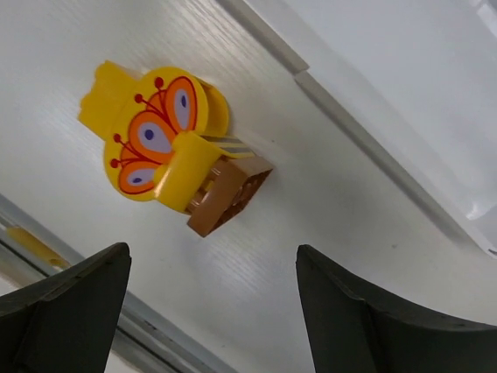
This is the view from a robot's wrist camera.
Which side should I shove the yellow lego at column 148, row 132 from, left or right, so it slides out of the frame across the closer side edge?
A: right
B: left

A

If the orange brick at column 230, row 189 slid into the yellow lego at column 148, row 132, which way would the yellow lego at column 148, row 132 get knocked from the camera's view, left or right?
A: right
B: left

B

